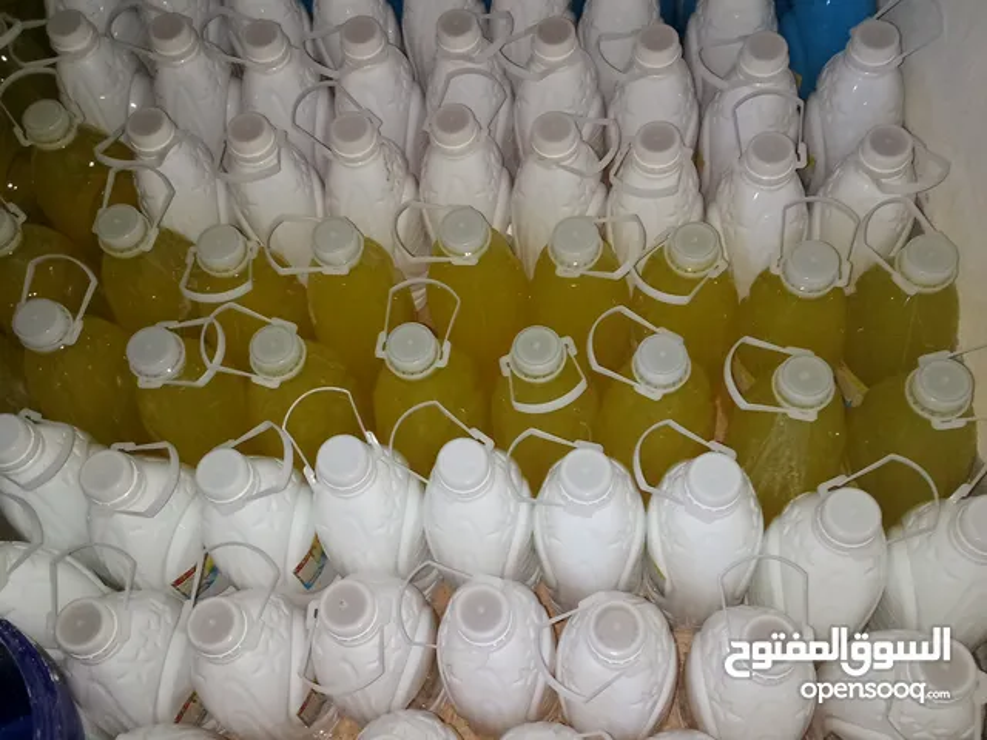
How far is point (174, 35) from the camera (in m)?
0.934
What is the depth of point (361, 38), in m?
0.938
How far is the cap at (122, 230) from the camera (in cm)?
86.1
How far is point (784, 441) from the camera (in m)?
0.803
